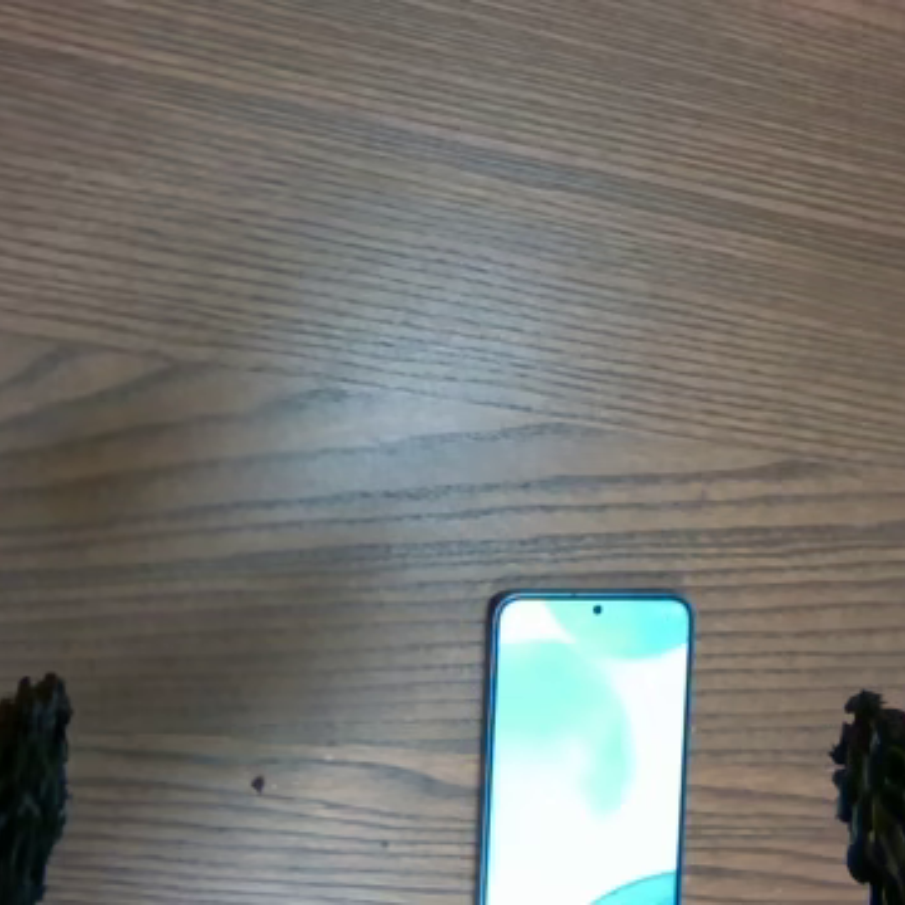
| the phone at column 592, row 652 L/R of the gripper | right |
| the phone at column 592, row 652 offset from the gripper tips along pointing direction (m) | 0.157 |
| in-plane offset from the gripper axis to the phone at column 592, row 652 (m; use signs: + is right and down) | 0.046, 0.117 |
